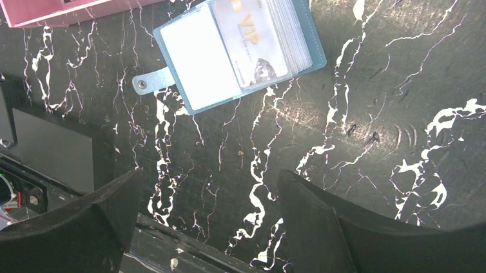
### Is the gap between the fingertips and the blue case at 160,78 smaller than 10 centimetres? Answer in JSON.
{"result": false}

### Where's the white credit card at 240,6 relative to the claw, left or right? Answer in JSON.
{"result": "right"}

### What forward advance puts the fingertips level with the white credit card at 240,6 in cm? Answer in JSON.
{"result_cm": 17.6}

